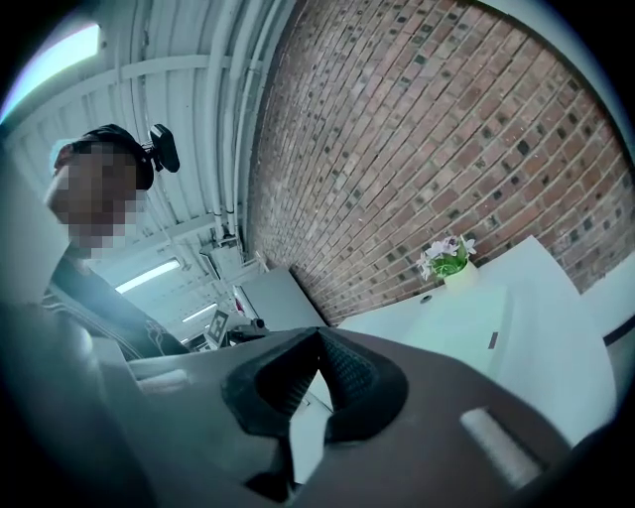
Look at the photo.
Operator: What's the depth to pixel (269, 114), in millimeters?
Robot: 922 millimetres
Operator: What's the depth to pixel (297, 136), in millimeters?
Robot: 836 millimetres
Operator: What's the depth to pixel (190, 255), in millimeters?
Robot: 2306 millimetres
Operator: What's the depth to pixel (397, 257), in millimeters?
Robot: 690 millimetres
